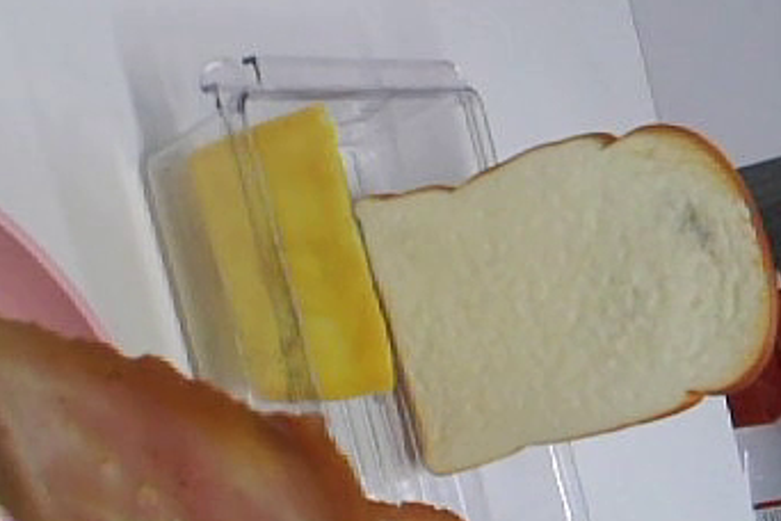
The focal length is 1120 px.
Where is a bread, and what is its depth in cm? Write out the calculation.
Position in the image: (574, 291)
Opposite edges: (539, 147), (616, 426)
Apparent span = sqrt((616 - 539)**2 + (426 - 147)**2) = 289 px
True span ~ 9.9 cm
Distance = focal length * true span / apparent span = 1120 * 9.9 / 289 = 38.4 cm
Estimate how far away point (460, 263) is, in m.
0.40
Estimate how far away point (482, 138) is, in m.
0.41
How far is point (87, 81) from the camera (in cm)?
33.9
